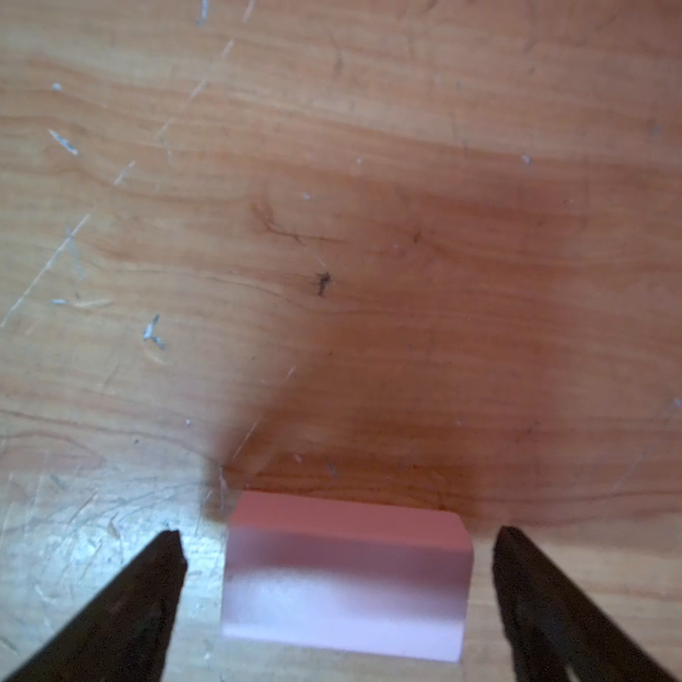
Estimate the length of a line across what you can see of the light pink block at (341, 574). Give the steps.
Physical size ≈ 5.5 cm
Endpoints: (225, 562), (469, 589)
Size in the image = sqrt((469 - 225)^2 + (589 - 562)^2) = 245 px
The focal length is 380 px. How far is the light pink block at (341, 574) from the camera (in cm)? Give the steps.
Distance = focal length * physical size / size in the image = 380 * 5.5 / 245 = 8.5 cm
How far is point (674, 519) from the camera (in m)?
0.11
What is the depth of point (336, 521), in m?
0.09
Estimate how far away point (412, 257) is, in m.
0.10
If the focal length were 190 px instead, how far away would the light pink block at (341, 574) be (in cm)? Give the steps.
Distance = focal length * physical size / size in the image = 190 * 5.5 / 245 = 4.3 cm
